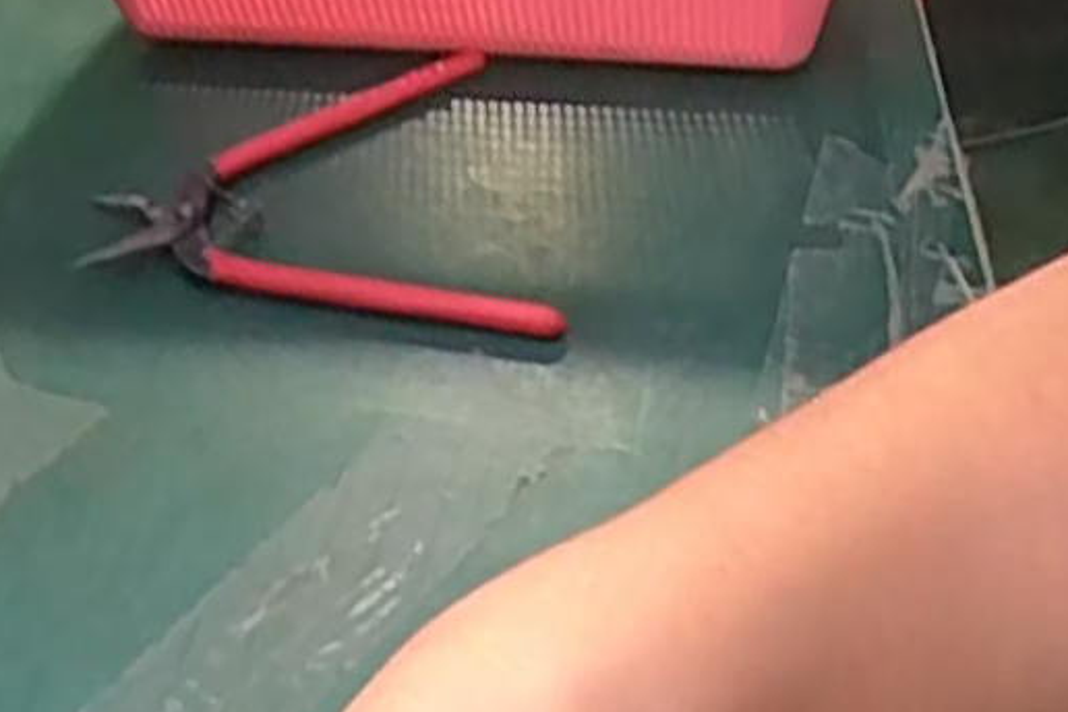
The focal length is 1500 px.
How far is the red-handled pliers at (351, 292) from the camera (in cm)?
45.7
